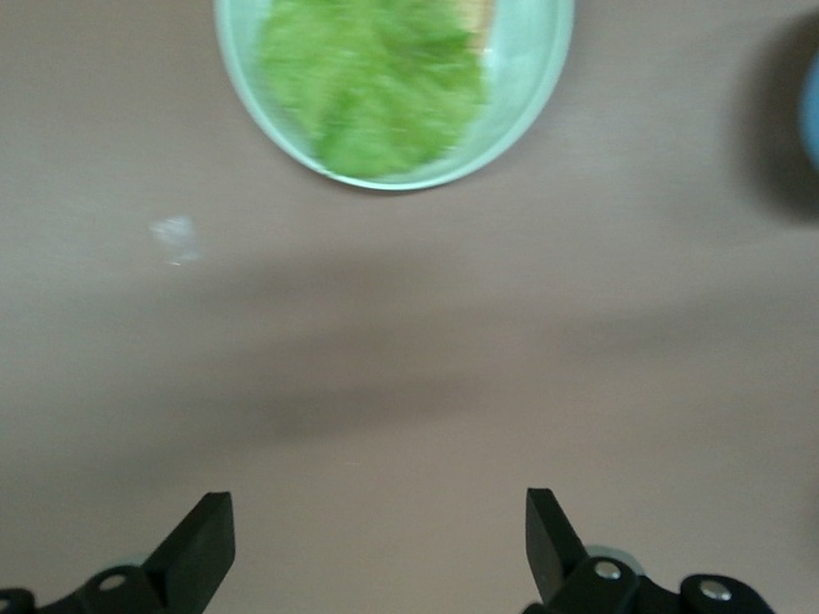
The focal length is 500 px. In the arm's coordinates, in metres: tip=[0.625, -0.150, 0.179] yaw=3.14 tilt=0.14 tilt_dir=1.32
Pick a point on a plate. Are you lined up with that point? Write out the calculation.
Plate: pixel (538, 91)
Where the gripper would land: (407, 342)
Error right in the picture ≈ 0.081 m
Error up in the picture ≈ 0.158 m
Picture right, in the arm's axes = (cos(yaw), sin(yaw)) = (cos(3.14), sin(3.14)) = (-1.000, 0.002)
Picture up, in the arm's axes = (-sin(yaw), cos(yaw)) = (-0.002, -1.000)
Move = error right * picture right + error up * picture up = 0.081 * (-1.000, 0.002) + 0.158 * (-0.002, -1.000) = (-0.081, -0.158) m
New position = tip + move = (0.625, -0.150) + (-0.081, -0.158) = (0.544, -0.308) m
Length of the move = sqrt((-0.081)^2 + (-0.158)^2) = 0.178 m
Lined up (within 0.02 m)? 0.178 >= 0.02, so no
